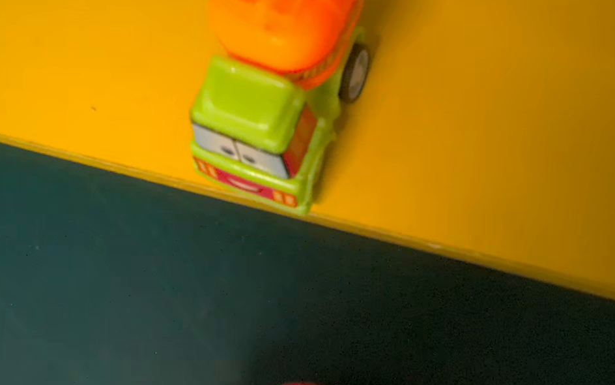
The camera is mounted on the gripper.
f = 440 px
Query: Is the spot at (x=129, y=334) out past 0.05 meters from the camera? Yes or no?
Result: Yes
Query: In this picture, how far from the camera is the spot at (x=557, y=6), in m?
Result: I'd estimate 0.10 meters.
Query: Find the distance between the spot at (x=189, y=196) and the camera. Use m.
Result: It's roughly 0.13 meters from the lens.
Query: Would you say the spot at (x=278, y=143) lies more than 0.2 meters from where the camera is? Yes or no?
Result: No
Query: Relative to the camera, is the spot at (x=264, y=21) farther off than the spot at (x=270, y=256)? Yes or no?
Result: No
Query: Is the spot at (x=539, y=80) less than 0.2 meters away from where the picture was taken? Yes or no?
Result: Yes
